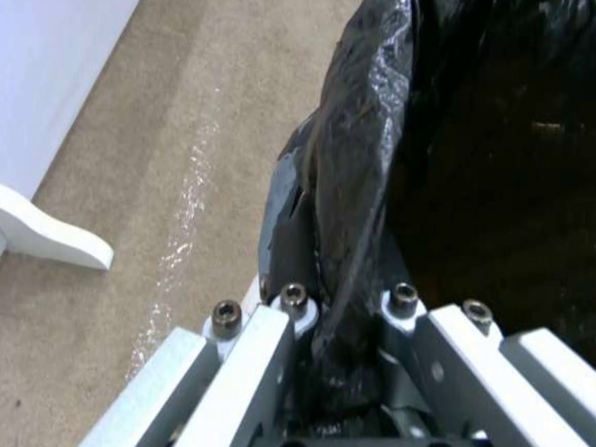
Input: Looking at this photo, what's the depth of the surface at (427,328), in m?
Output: I'd estimate 0.087 meters.
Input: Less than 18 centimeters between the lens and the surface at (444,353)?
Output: yes
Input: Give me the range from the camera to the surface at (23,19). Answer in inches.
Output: 17.5 inches, roughly.
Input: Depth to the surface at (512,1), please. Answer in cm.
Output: Looks like 13.9 centimeters.
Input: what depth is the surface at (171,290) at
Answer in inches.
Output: It's roughly 21.1 inches from the lens.
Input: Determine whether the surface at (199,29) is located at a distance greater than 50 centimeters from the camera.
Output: yes
